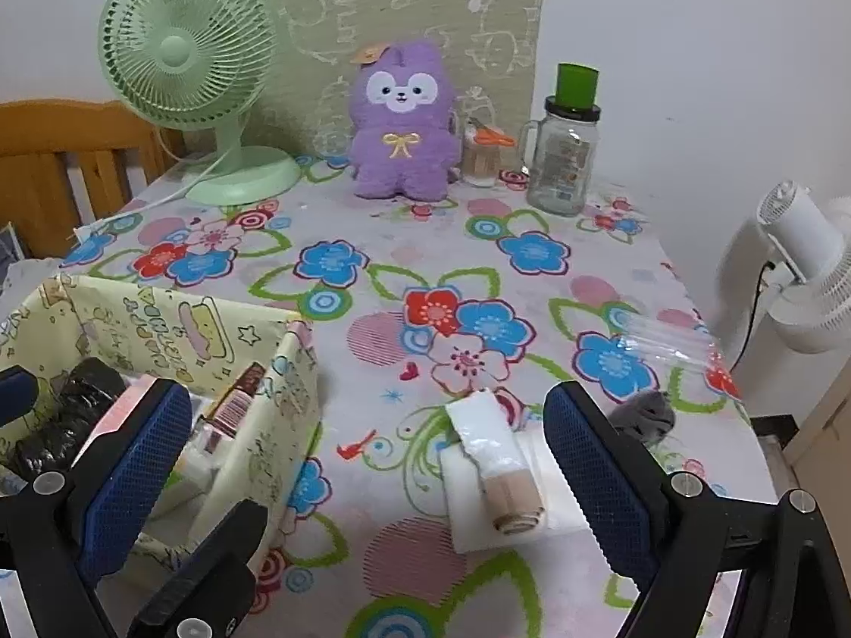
### A point further along the ray from the purple plush past the green desk fan lies on which side of the green desk fan, right or left?
Left

### If you pan a magnifier upward starting at the photo's bottom edge, which of the green desk fan or the purple plush does it pass over first?
The purple plush

### Which way should I slide the picture under the crop box to centre the green desk fan, left or right?
Right

### If the photo were a map with north at the top, would the purple plush be north of the green desk fan?
No

